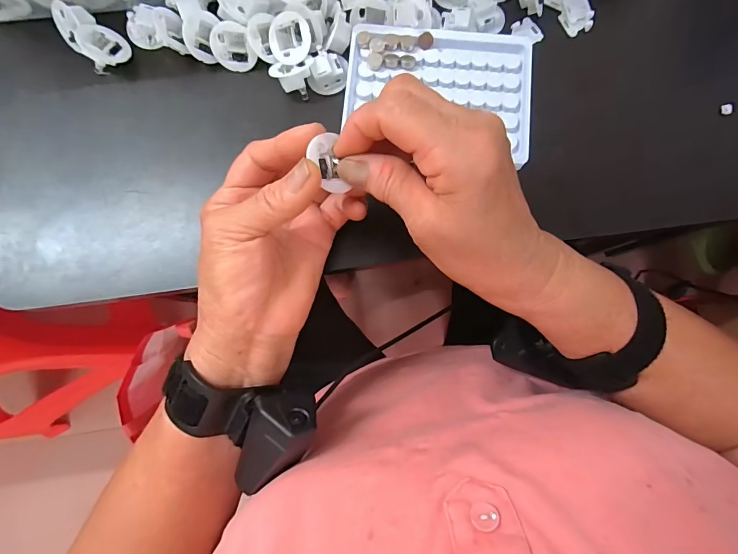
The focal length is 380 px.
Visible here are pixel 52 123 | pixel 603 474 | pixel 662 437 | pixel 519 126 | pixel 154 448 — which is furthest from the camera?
pixel 52 123

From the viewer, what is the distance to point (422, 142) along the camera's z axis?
0.169 m

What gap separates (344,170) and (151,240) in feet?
0.547

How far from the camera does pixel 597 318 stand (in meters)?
0.204

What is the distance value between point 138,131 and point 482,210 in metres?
0.268

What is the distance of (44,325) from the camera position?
69.9 cm

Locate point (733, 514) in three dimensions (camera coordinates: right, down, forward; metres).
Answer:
(0.157, 0.102, 0.158)

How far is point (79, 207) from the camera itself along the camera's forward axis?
0.287 m

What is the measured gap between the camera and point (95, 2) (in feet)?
0.994

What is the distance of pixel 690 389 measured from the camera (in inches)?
8.62

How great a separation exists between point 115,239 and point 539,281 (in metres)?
0.289

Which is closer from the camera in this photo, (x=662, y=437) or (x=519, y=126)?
(x=662, y=437)

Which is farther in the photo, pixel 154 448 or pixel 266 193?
pixel 154 448

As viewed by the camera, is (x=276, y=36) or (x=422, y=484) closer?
(x=422, y=484)

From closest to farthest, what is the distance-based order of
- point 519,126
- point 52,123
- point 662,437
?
point 662,437, point 519,126, point 52,123

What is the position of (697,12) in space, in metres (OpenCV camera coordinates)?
(0.283, -0.228, 0.311)

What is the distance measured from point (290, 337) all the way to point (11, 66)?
1.001ft

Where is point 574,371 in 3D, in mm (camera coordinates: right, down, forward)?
(133, 61, 241)

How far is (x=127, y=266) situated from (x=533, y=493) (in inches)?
11.62

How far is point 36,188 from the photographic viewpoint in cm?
28.5

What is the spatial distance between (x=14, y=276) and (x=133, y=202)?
9.8cm

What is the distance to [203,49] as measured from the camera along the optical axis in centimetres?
28.6

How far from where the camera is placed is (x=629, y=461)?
0.185 meters
